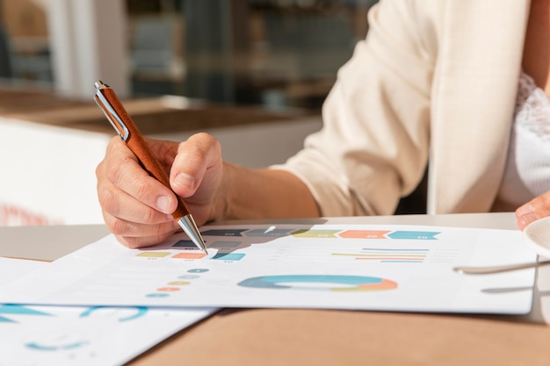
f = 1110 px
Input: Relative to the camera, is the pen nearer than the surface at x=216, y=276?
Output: No.
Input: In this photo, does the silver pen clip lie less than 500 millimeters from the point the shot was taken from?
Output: No.
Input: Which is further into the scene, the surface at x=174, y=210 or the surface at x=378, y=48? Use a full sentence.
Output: Given the surface at x=174, y=210 and the surface at x=378, y=48, the farther one from the lens is the surface at x=378, y=48.
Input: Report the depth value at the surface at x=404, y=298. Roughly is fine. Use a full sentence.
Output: The photo places the surface at x=404, y=298 at a depth of 560 millimeters.
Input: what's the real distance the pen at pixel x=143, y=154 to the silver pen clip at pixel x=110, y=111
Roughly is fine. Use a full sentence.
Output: From the pen at pixel x=143, y=154 to the silver pen clip at pixel x=110, y=111 it is 37 millimeters.
